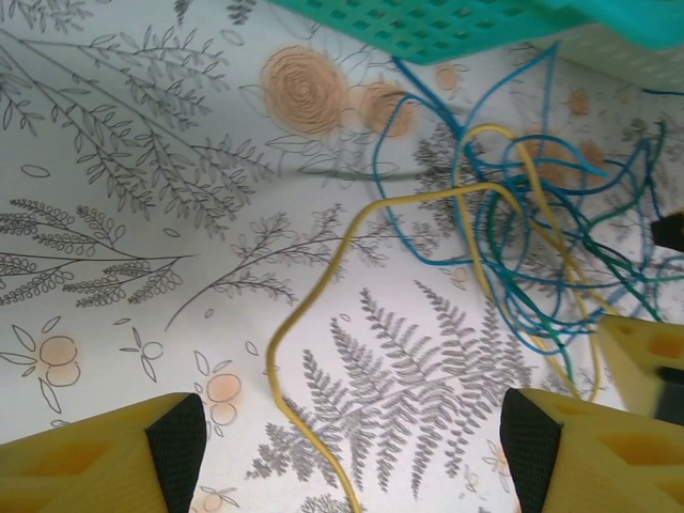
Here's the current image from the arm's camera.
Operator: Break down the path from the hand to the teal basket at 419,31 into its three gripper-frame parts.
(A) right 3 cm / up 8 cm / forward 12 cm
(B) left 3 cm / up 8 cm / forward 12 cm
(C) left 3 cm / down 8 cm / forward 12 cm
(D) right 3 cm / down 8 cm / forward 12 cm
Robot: (A) right 3 cm / up 8 cm / forward 12 cm
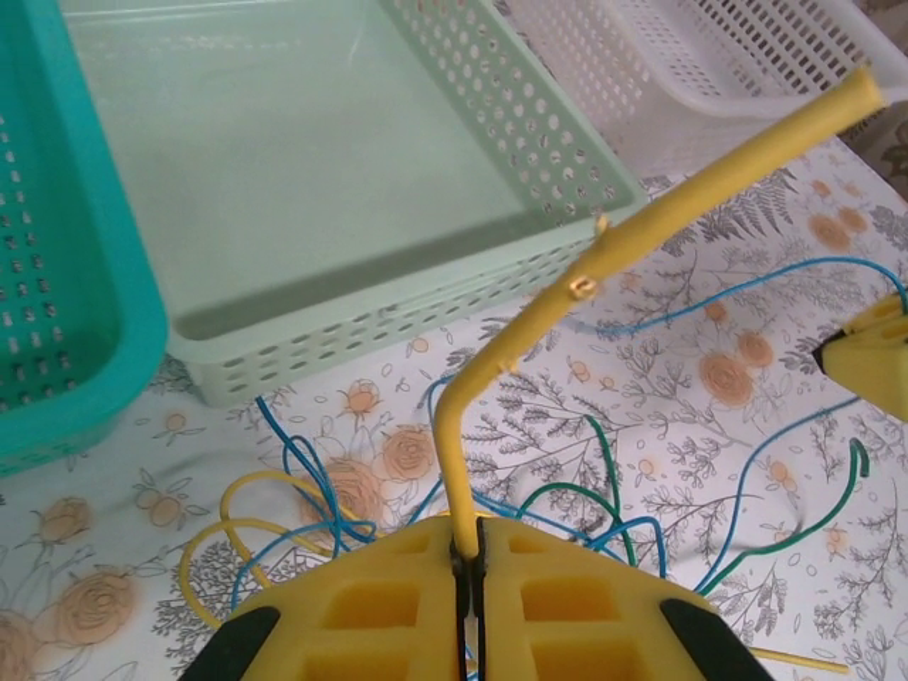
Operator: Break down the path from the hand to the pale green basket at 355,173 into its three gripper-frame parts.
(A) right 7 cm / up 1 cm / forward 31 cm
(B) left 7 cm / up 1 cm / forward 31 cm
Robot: (B) left 7 cm / up 1 cm / forward 31 cm
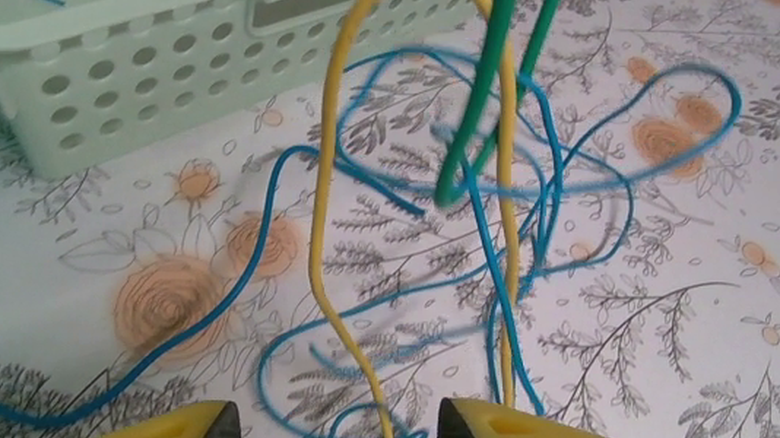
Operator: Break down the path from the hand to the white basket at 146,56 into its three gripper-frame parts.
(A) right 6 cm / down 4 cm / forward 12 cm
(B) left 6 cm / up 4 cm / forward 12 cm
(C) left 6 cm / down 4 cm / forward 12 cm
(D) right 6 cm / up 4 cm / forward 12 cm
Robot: (B) left 6 cm / up 4 cm / forward 12 cm
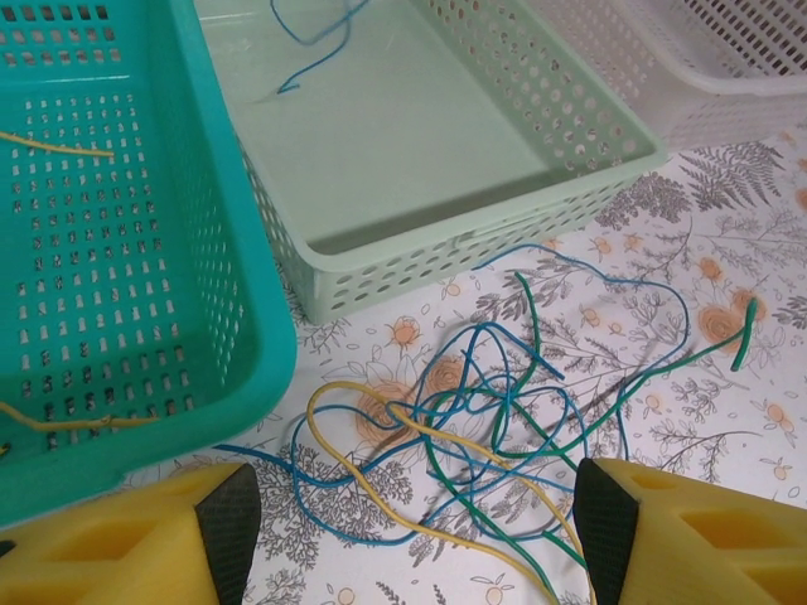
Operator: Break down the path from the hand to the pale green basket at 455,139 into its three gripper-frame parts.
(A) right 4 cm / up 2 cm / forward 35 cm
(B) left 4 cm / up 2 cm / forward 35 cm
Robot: (A) right 4 cm / up 2 cm / forward 35 cm
